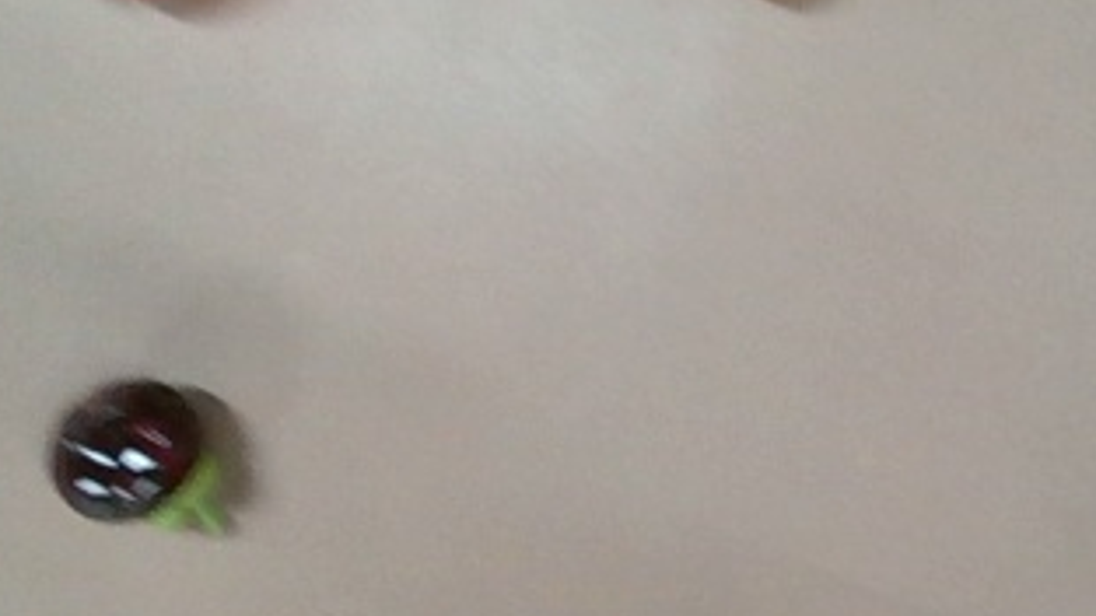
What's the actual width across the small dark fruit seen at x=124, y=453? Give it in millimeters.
63 mm, roughly.
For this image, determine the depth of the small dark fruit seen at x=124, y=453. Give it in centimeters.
Maybe 53.0 cm.
